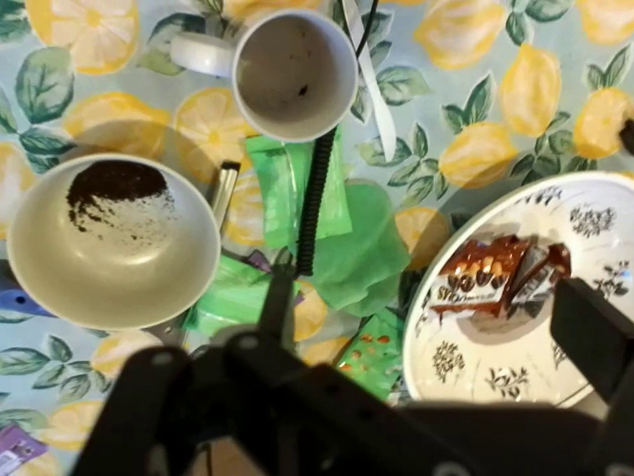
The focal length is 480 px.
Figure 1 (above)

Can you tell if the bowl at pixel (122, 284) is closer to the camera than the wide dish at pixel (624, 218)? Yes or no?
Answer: Yes
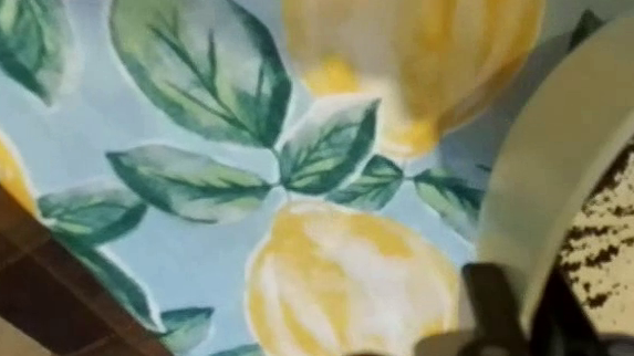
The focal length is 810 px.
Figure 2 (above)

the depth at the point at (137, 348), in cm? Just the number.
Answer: 66.2
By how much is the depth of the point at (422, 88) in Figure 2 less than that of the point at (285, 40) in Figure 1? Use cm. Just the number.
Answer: 14.9
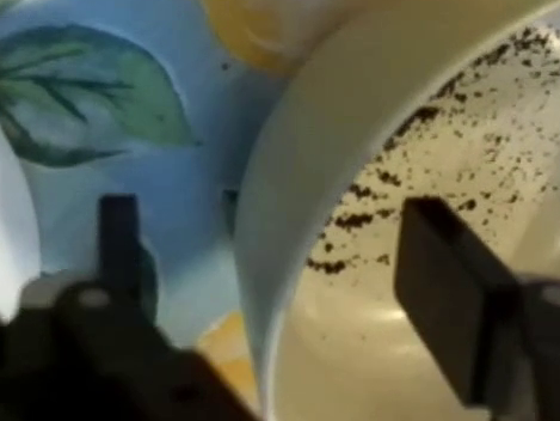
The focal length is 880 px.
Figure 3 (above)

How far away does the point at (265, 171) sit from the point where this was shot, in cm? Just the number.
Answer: 19.3
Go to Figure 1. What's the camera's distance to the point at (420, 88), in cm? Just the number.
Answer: 43.8
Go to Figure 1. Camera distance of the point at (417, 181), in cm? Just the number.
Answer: 47.7
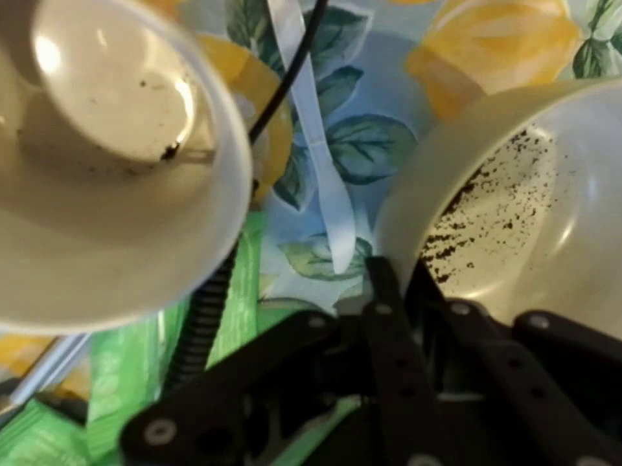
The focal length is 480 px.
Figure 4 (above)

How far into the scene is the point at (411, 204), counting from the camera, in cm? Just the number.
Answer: 16.8
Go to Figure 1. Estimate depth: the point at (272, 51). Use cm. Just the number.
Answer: 38.3
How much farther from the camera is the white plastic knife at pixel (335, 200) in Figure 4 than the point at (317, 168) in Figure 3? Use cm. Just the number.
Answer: 6.9
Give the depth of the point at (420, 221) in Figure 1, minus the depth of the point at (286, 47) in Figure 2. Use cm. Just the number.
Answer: 27.8
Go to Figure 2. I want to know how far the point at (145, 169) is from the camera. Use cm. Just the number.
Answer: 23.5
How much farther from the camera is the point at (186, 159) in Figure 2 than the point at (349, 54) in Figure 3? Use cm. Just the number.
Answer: 4.7
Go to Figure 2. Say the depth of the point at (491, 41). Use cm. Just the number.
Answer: 22.2
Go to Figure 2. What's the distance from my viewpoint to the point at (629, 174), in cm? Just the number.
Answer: 20.7
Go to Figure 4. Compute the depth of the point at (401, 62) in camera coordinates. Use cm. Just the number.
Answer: 21.2
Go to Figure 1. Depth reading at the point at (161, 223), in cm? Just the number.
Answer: 42.1
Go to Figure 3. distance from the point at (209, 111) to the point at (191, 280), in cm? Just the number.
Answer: 4.9
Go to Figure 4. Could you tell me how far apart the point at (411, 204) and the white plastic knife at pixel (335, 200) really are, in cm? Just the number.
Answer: 7.2
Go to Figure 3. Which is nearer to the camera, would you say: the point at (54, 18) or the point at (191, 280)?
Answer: point at (54, 18)
